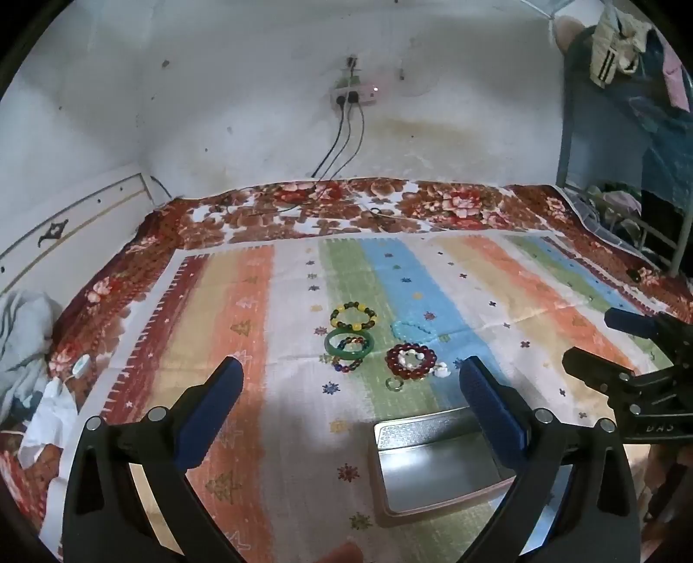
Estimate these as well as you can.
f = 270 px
(1) How much distance separates the camera from the surface at (239, 342)?
Solution: That's 0.389 m.
(2) Do you think the surface at (344, 505) or the surface at (395, 131) is closer to the camera?
Solution: The surface at (344, 505) is closer.
(3) What's the camera depth reading for the surface at (479, 262)?
Solution: Its depth is about 0.625 m.
(4) Compute the depth of the surface at (328, 412) in camera coordinates.
Solution: That's 0.292 m.
(5) What's the depth to the surface at (302, 314)?
Solution: Roughly 0.453 m.
(6) Give the depth of the surface at (533, 160) relative to the camera.
Solution: Close to 1.045 m.
